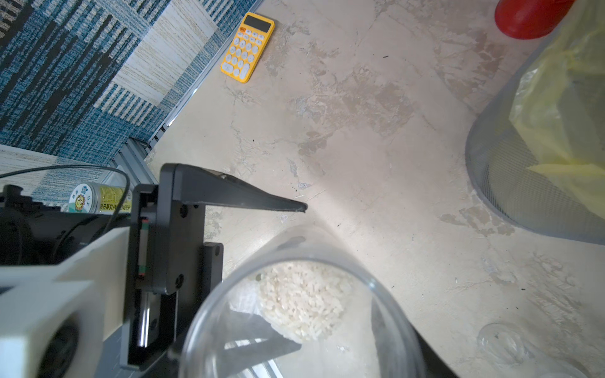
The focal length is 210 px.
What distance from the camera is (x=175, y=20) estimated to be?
47.7 centimetres

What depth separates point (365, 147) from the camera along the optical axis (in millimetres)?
387

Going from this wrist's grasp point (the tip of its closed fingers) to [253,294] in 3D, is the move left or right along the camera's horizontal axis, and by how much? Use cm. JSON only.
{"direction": "left", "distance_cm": 2.1}

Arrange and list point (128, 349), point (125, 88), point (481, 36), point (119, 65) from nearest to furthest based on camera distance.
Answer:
1. point (128, 349)
2. point (481, 36)
3. point (119, 65)
4. point (125, 88)

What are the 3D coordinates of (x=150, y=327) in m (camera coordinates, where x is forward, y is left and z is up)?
(0.129, 0.090, -0.079)

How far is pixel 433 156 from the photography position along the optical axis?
0.352m

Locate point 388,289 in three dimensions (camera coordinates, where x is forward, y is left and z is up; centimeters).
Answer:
(34.7, -14.6, -15.5)

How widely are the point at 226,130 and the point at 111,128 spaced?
30.9cm

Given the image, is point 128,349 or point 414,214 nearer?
point 128,349

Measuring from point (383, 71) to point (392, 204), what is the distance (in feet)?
0.759

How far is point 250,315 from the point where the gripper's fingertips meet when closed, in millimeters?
23

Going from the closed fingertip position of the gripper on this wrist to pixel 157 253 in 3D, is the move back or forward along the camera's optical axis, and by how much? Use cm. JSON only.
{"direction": "forward", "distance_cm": 2.7}

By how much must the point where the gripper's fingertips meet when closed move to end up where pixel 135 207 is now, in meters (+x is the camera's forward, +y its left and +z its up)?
(0.030, 0.098, 0.039)

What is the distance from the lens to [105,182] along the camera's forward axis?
572 millimetres

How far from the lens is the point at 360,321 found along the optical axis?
0.249 ft

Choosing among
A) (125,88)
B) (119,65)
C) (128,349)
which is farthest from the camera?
(125,88)

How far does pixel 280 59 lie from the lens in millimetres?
467

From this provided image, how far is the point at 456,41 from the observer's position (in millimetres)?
365

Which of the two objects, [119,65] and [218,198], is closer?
[218,198]

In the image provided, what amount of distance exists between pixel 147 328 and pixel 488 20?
577 millimetres

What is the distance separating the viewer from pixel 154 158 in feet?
1.770

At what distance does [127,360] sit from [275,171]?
1.117ft

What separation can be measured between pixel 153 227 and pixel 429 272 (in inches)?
14.59

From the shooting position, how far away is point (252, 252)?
1.397ft

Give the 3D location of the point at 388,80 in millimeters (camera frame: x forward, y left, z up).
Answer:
(390, -165, 182)

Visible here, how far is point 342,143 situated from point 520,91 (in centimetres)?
25.4

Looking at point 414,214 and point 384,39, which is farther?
point 384,39
